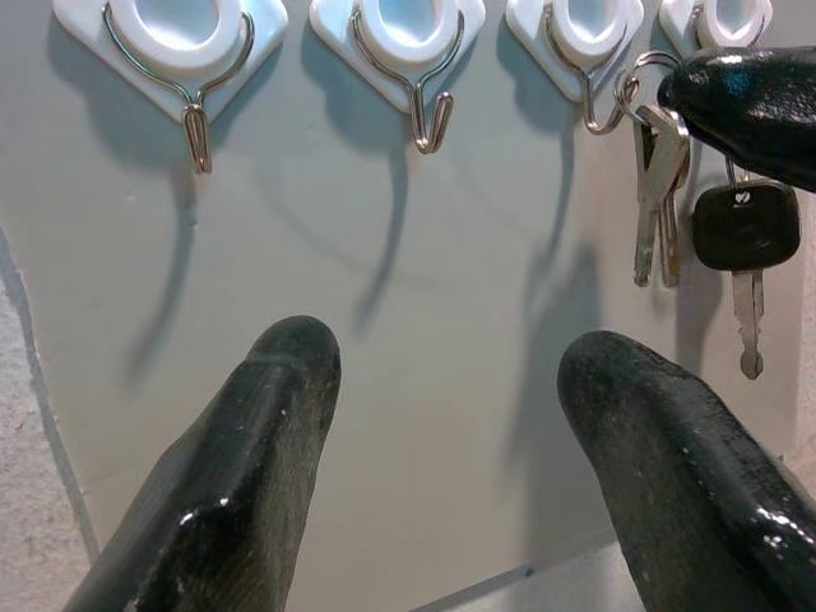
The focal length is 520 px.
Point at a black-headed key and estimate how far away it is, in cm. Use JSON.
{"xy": [746, 231], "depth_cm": 19.7}
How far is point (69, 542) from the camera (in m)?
0.149
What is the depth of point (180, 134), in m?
0.135
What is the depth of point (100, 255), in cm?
13.4
